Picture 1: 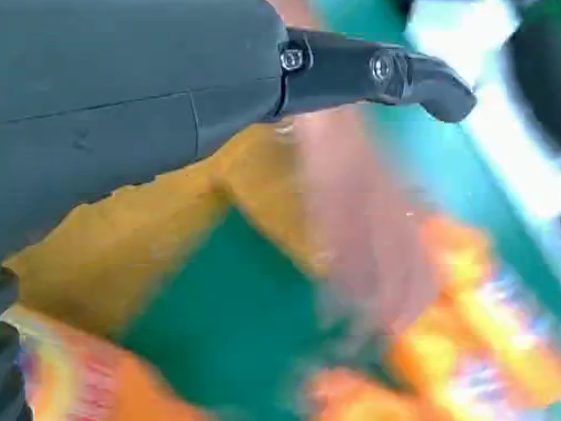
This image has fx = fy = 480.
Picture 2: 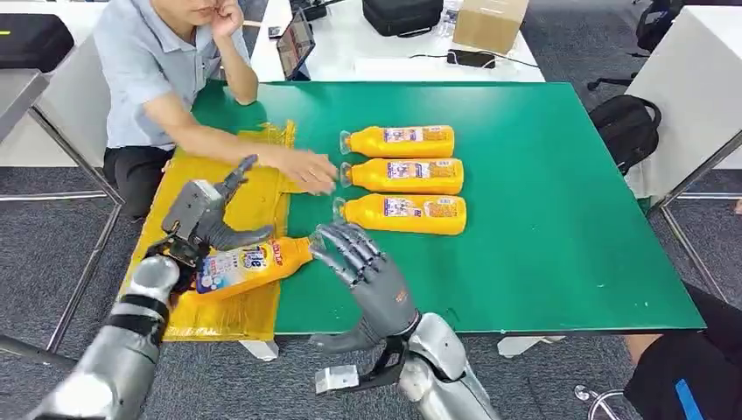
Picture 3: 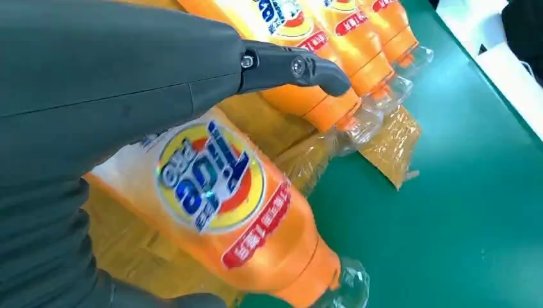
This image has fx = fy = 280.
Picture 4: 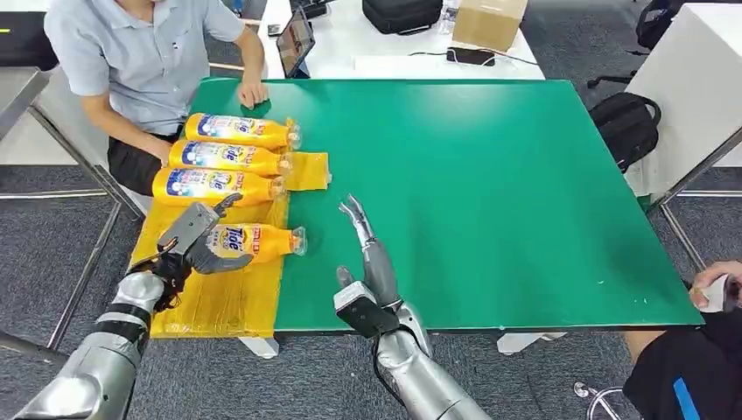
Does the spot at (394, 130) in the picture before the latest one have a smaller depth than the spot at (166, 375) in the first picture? Nope.
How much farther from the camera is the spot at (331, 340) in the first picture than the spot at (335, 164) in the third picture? 0.101 m.
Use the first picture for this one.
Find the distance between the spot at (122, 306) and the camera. Approximately 0.309 m.
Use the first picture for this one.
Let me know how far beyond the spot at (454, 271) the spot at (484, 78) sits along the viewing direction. Approximately 0.460 m.
